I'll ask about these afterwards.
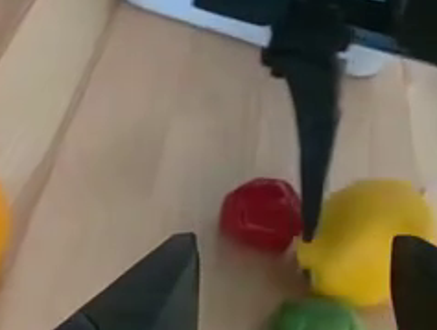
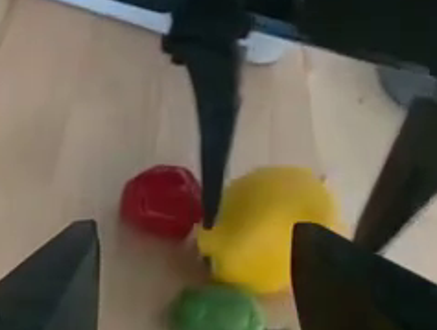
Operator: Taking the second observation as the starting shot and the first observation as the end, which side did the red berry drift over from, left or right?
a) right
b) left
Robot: b)
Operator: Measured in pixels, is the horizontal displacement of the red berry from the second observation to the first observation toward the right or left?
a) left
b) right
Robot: b)
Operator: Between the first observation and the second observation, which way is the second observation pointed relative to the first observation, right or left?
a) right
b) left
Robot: a)
